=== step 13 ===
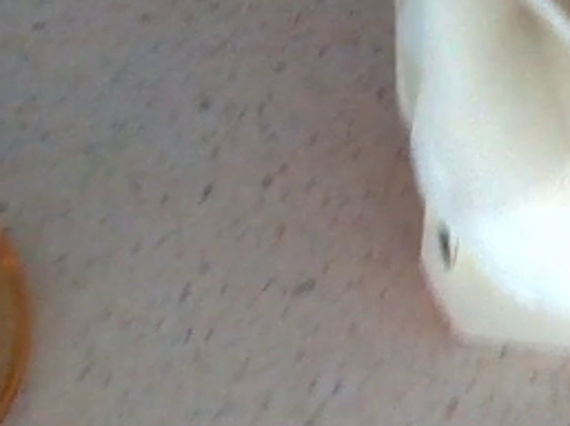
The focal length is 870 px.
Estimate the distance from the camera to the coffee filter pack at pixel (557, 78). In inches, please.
~7.1 inches

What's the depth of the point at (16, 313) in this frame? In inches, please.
~11.1 inches

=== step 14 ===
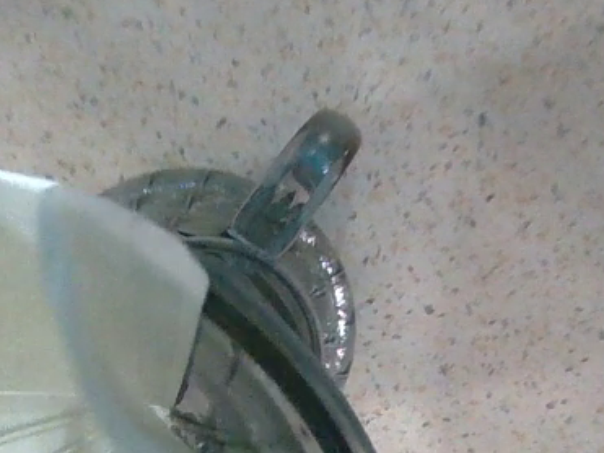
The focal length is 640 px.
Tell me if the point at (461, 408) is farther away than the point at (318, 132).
Yes

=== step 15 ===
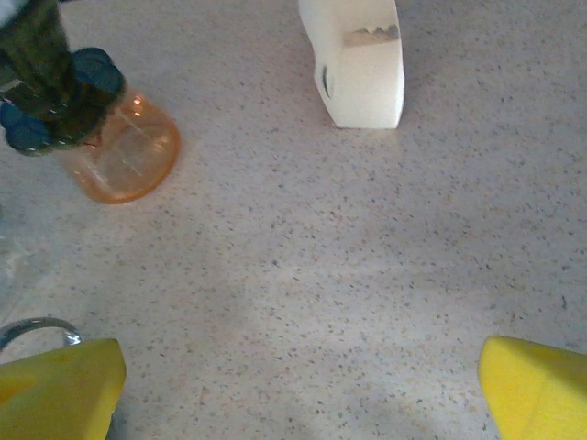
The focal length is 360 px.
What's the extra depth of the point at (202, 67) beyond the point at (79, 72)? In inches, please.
~5.2 inches

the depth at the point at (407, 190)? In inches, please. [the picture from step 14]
~9.4 inches

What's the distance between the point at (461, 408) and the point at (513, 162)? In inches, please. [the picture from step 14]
~3.8 inches

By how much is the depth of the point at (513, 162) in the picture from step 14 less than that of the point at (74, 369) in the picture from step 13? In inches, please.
1.4 inches

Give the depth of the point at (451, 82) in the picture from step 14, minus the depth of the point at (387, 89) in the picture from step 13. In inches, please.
-2.3 inches

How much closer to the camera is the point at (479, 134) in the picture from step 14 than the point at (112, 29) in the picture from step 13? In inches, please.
3.1 inches

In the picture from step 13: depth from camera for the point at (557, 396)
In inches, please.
~10.0 inches

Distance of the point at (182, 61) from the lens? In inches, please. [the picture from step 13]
~12.2 inches

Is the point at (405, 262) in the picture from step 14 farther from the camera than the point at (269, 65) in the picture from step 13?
No

